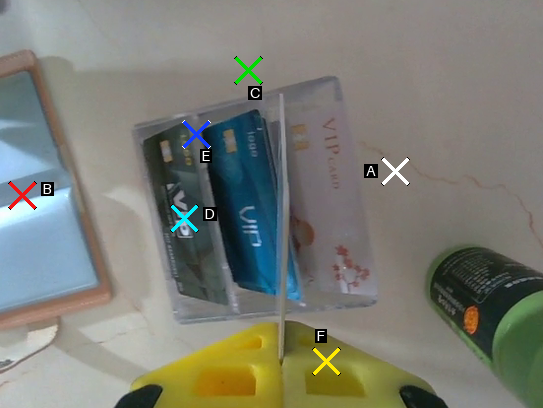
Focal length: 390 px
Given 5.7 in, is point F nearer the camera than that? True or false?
true
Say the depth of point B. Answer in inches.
9.1 in
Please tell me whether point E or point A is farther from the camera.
point A
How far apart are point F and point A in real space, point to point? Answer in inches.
6.9 in
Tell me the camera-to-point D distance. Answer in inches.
8.1 in
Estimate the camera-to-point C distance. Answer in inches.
8.9 in
